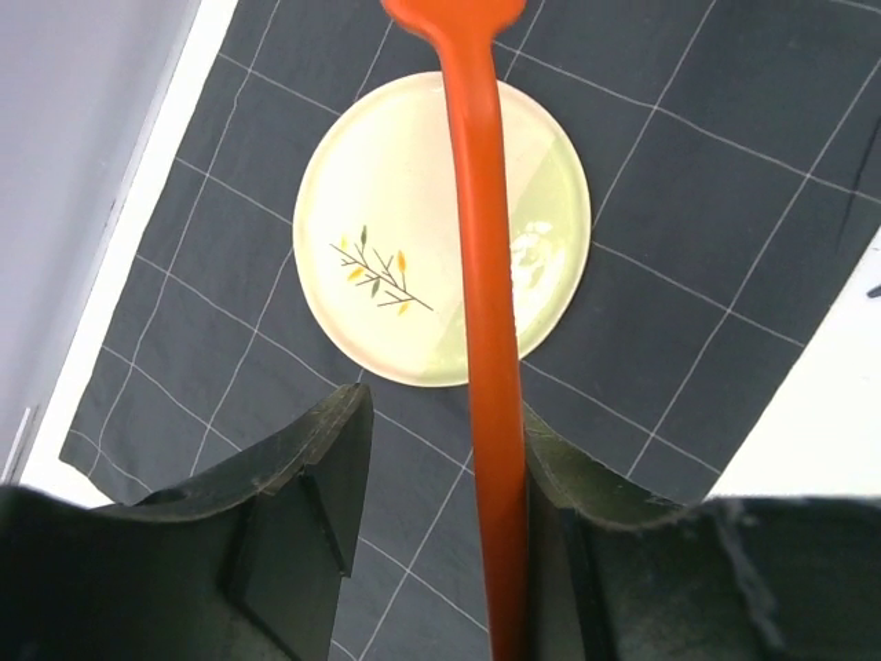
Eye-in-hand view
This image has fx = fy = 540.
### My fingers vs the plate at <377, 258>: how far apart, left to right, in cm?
left: 4.7

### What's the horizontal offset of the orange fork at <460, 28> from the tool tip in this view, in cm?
right: 0.7

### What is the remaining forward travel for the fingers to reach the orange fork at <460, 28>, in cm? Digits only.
2.1

